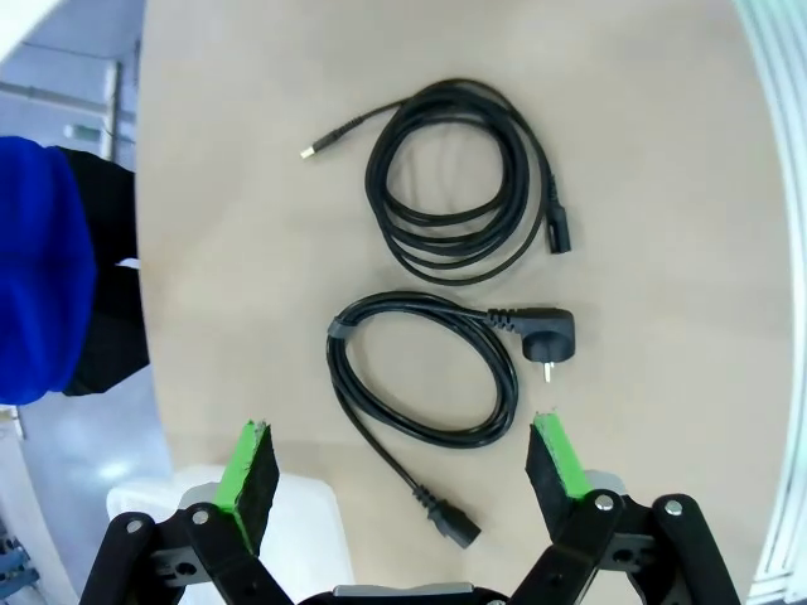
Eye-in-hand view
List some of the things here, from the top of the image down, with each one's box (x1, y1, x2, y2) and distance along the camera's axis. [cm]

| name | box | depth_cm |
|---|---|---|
| black power cord | [301, 78, 571, 286] | 33.2 |
| black power cord | [327, 291, 575, 548] | 28.8 |

